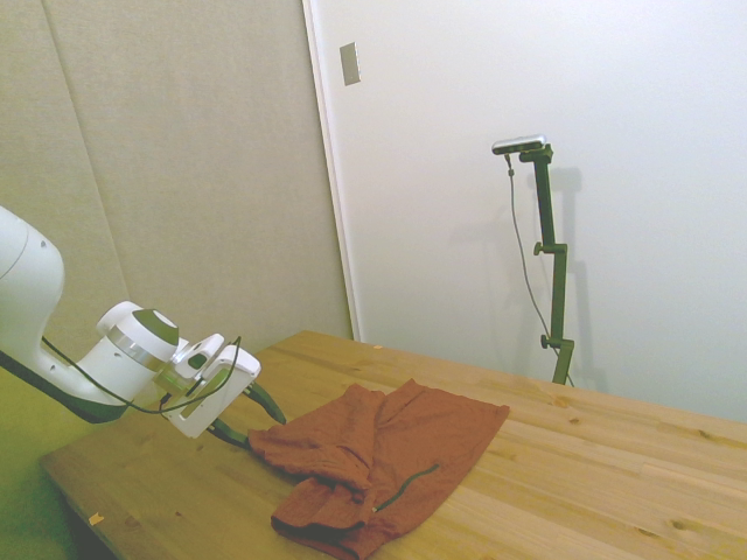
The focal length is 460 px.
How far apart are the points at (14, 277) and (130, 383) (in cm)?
24.6
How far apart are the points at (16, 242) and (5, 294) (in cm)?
5.9
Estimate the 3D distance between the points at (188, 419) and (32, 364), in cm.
31.4
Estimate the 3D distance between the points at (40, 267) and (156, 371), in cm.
25.9
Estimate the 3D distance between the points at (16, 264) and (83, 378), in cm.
23.0
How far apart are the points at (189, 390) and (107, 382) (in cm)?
16.7
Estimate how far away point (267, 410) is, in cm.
82.0
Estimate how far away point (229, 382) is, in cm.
79.7
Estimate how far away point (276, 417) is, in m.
0.824
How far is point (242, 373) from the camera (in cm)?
79.0
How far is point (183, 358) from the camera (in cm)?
78.0
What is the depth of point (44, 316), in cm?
53.9
